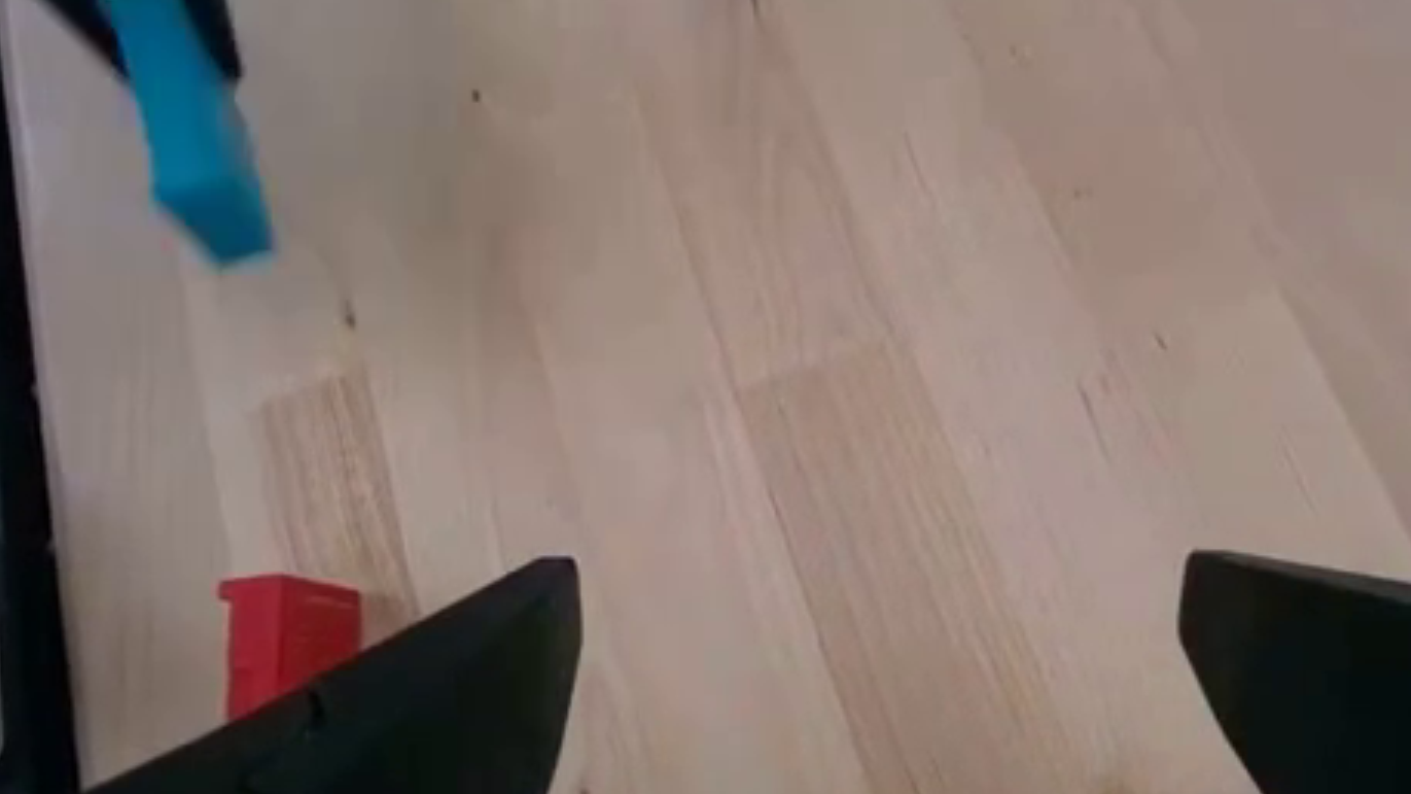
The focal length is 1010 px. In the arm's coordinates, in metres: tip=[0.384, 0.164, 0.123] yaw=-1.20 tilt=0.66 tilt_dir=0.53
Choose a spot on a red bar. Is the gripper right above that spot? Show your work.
Red bar: at (288, 637)
Spot straight below the gripper: (912, 673)
Error right in the picture ≈ -0.138 m
Error up in the picture ≈ 0.006 m
Picture right, in the arm's axes = (cos(yaw), sin(yaw)) = (cos(-1.20), sin(-1.20)) = (0.362, -0.932)
Picture up, in the arm's axes = (-sin(yaw), cos(yaw)) = (0.932, 0.362)
Move = error right · picture right + error up · picture up = -0.138 · (0.362, -0.932) + 0.006 · (0.932, 0.362) = (-0.044, 0.131) m
Target = tip + move = (0.384, 0.164) + (-0.044, 0.131) = (0.340, 0.295) m
Distance to move = √((-0.044)² + 0.131²) = 0.138 m
Lined up (within 0.02 m)? 0.138 ≥ 0.02, so no
